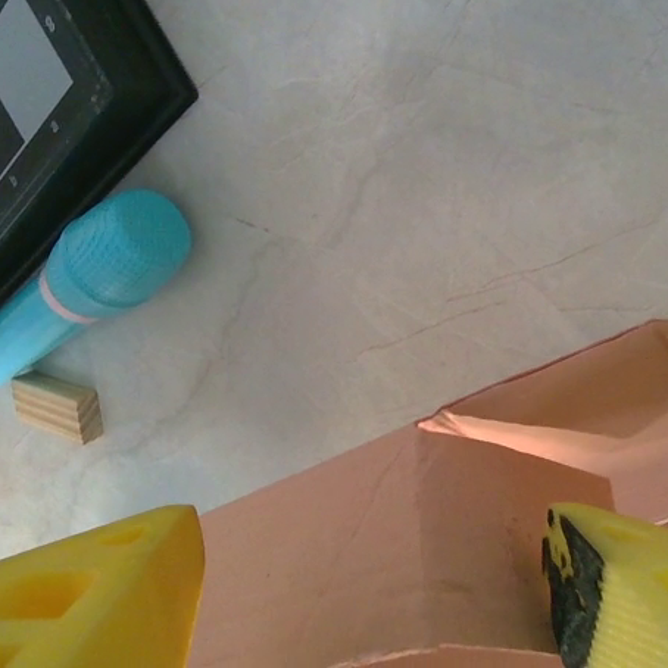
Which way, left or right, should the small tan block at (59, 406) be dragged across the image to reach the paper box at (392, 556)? Right.
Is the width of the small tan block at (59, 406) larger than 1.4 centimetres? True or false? True.
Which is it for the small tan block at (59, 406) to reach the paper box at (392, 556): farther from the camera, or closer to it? Closer.
